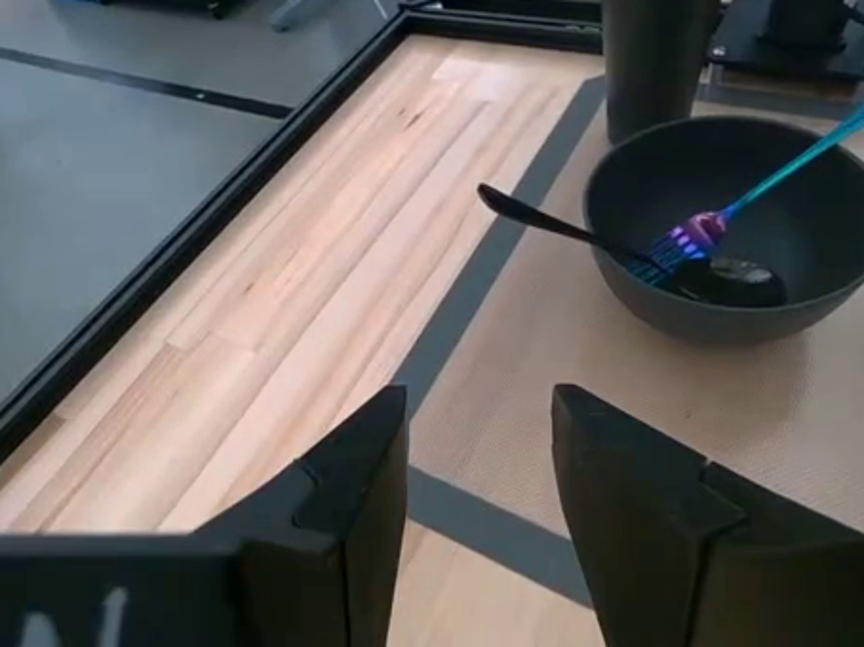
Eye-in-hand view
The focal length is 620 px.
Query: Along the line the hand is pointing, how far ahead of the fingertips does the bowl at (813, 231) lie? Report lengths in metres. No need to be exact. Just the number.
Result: 0.25
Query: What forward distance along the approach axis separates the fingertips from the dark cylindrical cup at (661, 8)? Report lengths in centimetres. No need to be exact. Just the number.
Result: 31
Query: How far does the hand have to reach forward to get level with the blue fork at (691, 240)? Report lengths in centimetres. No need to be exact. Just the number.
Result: 26
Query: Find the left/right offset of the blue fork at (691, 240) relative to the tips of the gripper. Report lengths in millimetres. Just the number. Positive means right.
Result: +147
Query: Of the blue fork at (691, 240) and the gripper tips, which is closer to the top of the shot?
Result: The blue fork at (691, 240).
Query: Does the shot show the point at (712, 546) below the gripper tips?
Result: Yes.
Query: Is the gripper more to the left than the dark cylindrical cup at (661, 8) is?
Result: Yes.
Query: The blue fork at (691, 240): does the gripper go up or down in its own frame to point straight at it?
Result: down
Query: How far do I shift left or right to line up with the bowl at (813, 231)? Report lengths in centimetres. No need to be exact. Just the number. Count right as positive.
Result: +21
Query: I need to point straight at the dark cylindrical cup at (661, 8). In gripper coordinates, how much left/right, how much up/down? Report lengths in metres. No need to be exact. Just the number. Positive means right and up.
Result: [+0.13, +0.10]
